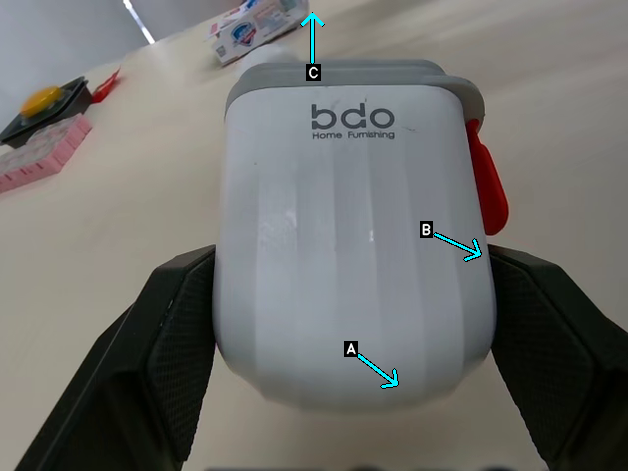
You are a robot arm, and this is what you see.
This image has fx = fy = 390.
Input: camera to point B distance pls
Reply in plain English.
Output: I'd say 3.1 inches.
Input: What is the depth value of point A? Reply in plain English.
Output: Approximately 2.8 inches.
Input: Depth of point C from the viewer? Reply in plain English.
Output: Its depth is about 16.9 inches.
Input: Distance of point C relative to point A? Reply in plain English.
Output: Around 17.8 inches.
